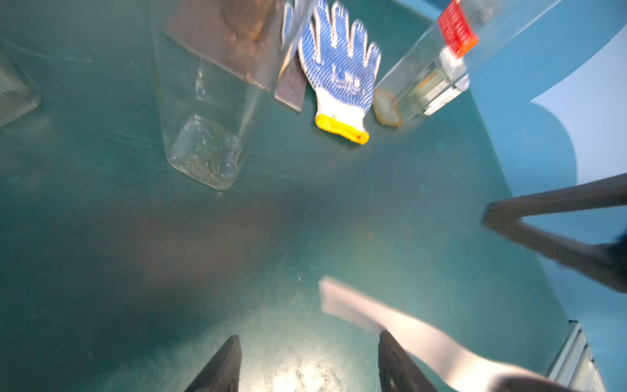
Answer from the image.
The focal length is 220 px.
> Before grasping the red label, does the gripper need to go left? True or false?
False
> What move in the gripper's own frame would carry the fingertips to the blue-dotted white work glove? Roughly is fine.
Right by 40 millimetres; up by 117 millimetres; forward by 266 millimetres
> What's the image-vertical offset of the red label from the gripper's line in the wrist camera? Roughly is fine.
Up by 134 millimetres
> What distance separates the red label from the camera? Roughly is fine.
Approx. 214 millimetres
